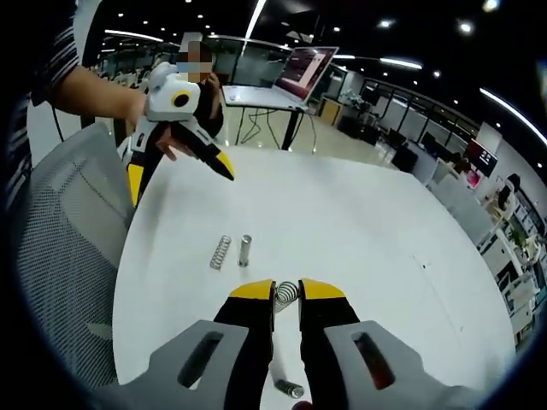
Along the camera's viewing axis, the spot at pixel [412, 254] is 341 millimetres out.
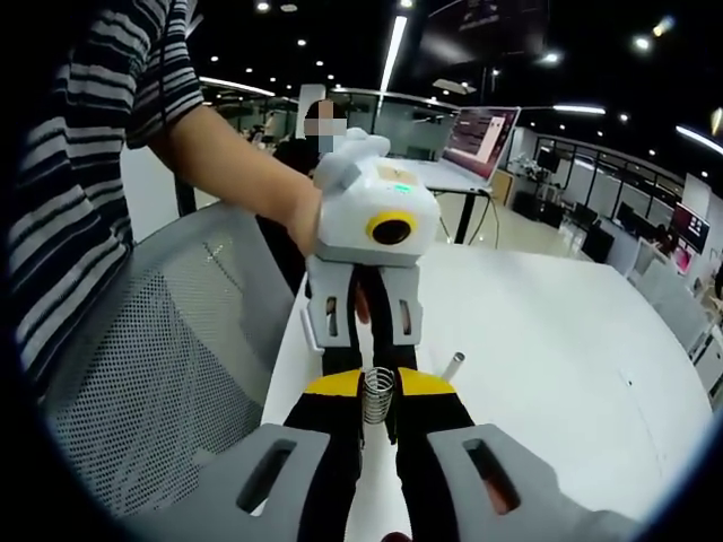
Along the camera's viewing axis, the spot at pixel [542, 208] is 3926 millimetres out.
